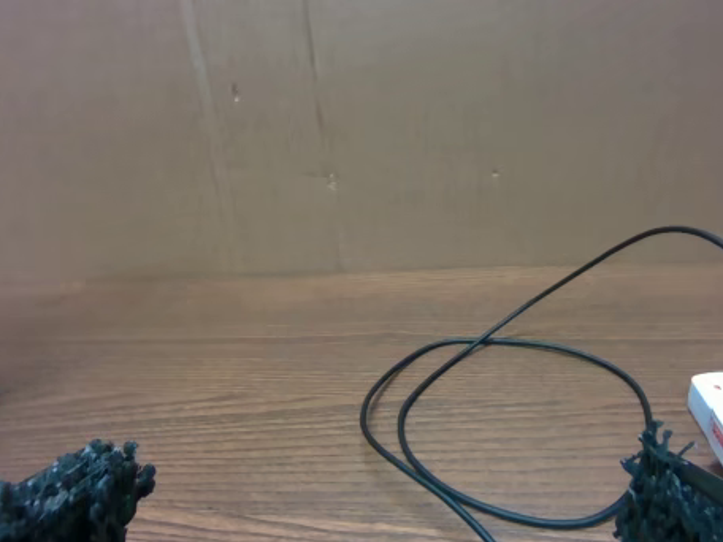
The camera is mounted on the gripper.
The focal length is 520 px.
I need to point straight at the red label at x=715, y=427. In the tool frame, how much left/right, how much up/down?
The gripper should go 19.1 centimetres to the right and 12.9 centimetres down.
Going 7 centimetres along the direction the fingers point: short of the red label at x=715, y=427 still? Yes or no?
Yes
